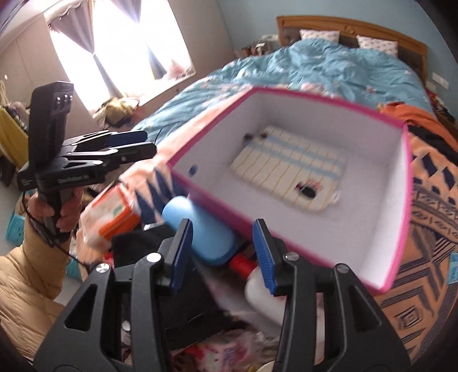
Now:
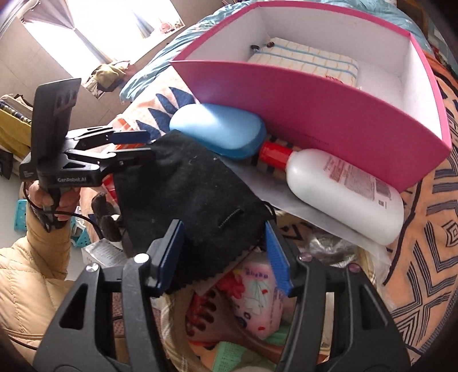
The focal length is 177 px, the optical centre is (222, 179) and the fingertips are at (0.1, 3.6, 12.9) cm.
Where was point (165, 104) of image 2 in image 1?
[160, 185]
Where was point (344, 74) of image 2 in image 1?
[325, 178]
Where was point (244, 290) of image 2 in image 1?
[204, 356]
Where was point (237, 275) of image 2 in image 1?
[200, 347]
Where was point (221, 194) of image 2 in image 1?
[192, 301]
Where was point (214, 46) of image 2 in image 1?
[207, 145]
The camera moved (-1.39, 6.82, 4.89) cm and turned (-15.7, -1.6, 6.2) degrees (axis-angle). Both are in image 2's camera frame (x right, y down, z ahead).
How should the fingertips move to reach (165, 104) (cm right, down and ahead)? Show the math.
In image 1: (160, 185)
Lens distortion: too large to triangulate
Depth by eye: about 29.9 cm
Right of the camera: about -10.7 cm
Down from the camera: about -14.1 cm
From the fingertips = (right, down, depth) - fingertips = (-10.7, -14.1, 29.9) - (0.1, 3.6, 12.9) = (-10.8, -17.7, 17.0) cm
Between the fingers? no
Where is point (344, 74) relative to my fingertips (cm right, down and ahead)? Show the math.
In image 1: (325, 178)
Lens distortion: too large to triangulate
Depth by eye: about 17.7 cm
Right of the camera: about 17.9 cm
Down from the camera: about -15.5 cm
From the fingertips = (right, down, depth) - fingertips = (17.9, -15.5, 17.7) - (0.1, 3.6, 12.9) = (17.8, -19.1, 4.8) cm
Between the fingers? no
